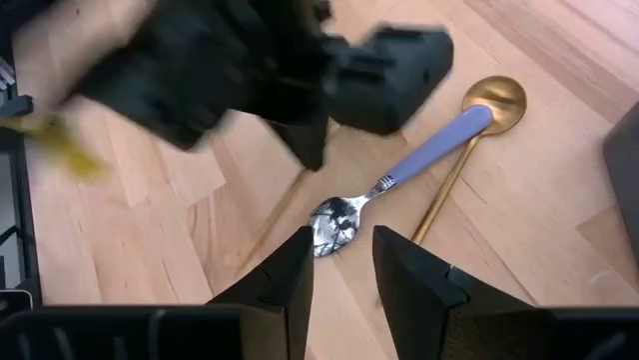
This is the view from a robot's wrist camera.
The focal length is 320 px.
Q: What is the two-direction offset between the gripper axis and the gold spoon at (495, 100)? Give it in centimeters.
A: Right: 11.5 cm, then up: 3.0 cm
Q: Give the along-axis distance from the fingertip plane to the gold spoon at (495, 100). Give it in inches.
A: Approximately 5.3 in
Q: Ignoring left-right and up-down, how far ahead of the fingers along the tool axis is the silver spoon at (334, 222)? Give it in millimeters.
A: Approximately 112 mm
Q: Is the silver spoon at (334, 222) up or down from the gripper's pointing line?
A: Down
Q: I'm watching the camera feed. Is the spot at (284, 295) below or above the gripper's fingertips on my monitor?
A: Below
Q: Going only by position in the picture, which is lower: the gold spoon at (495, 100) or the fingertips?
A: The fingertips
